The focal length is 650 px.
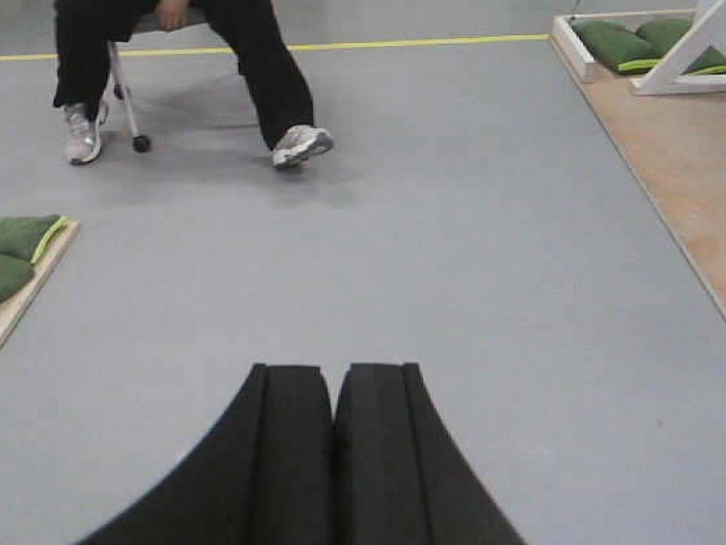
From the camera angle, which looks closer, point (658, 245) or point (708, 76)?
point (658, 245)

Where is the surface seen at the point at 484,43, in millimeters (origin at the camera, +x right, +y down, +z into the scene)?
(527, -999, 2819)

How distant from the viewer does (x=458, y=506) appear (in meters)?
0.104

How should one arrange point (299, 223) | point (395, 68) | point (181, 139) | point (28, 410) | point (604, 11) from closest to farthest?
point (28, 410) < point (299, 223) < point (181, 139) < point (395, 68) < point (604, 11)

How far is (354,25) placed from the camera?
10.202 ft

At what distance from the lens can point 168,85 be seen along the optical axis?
103.06 inches

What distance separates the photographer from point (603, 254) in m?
1.603

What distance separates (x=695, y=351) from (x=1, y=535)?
1315 millimetres

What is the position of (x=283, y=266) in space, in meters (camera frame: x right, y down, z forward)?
(-0.199, -0.015, 1.615)

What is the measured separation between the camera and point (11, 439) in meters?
1.225

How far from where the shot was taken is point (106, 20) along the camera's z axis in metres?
1.886

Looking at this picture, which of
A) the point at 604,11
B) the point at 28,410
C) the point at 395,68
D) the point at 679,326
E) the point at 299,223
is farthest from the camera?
the point at 604,11

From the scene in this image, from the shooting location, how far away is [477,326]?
4.658 ft

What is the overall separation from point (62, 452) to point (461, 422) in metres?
0.738

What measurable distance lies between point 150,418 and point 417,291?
64.6cm

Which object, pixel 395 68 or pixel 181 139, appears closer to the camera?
pixel 181 139

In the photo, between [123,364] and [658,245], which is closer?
[123,364]

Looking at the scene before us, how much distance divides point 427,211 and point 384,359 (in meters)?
0.577

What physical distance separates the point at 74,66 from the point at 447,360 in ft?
4.910

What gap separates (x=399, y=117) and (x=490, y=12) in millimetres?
1229

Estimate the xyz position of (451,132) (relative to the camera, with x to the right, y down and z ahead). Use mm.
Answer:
(294, -466, 2157)

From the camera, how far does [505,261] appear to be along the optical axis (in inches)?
62.99

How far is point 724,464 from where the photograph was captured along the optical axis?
44.70 inches
